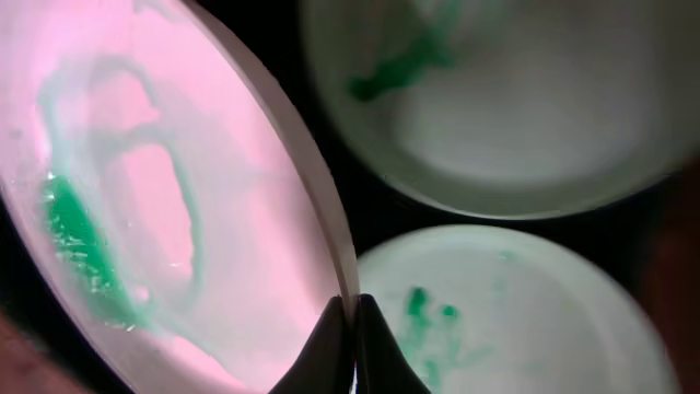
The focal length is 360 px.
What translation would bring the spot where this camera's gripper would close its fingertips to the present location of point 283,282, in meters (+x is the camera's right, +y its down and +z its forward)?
(-0.020, -0.006, 0.021)

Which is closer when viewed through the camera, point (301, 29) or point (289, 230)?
point (289, 230)

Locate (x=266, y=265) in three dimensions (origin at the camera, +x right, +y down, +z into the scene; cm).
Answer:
(-2.7, 2.3, 11.7)

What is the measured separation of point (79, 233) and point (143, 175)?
47mm

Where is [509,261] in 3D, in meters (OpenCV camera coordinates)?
(0.090, 0.036, 0.196)

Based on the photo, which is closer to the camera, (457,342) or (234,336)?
(234,336)

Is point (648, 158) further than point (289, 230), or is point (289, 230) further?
point (648, 158)

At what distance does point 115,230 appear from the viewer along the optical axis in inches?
5.39

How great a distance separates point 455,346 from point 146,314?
6.50 inches

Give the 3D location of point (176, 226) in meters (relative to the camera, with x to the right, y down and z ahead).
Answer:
(-0.061, 0.011, 0.127)

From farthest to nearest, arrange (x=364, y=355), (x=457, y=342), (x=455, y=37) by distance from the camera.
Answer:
(x=457, y=342) > (x=455, y=37) > (x=364, y=355)

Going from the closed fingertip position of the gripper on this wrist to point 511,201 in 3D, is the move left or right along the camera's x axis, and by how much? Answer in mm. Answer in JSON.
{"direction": "right", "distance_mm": 85}

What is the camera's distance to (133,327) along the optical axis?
153 mm

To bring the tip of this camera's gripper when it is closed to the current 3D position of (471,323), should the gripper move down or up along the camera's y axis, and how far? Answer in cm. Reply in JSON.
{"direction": "down", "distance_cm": 3.9}

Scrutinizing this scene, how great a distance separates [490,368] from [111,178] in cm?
22.0

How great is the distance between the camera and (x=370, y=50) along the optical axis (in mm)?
174

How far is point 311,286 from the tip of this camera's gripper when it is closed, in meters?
0.020

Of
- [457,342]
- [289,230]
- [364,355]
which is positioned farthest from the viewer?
[457,342]

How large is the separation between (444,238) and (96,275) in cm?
16.5

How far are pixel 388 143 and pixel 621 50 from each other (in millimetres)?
113

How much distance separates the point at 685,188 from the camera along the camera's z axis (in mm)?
195

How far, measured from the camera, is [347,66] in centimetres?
17.7

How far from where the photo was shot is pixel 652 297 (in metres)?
0.212

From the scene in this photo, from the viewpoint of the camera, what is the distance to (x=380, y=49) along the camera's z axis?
0.173 m

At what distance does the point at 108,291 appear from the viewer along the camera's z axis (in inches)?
5.88

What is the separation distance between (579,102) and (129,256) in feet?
0.691

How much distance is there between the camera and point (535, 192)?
180 millimetres
